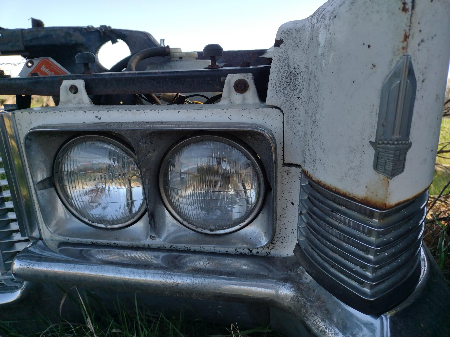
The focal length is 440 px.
I'd like the distance from the camera to the headlight lens at 212,184. Give it in centimeters. 64.4 cm.
which is nearer, the chrome headlight trim ring at 230,143 or the spot at pixel 180,62 The chrome headlight trim ring at 230,143.
The rubber hose at 146,56 is how far from the camera? Give it in centimeters. 102.4 cm.
Compared to the spot at pixel 381,97, how much farther from the lens is the spot at pixel 105,252? Give it in centimeters. 22.1 cm.
Need depth of the orange paper tag from the camera. Give it in centimeters. 87.7 cm.
Range to the spot at pixel 239,82? Give it in centimeters. 64.7 cm.
Let me check the distance from the headlight lens at 212,184 to the rubber hose at 146,56. Give it in centimeters. 50.4 cm.
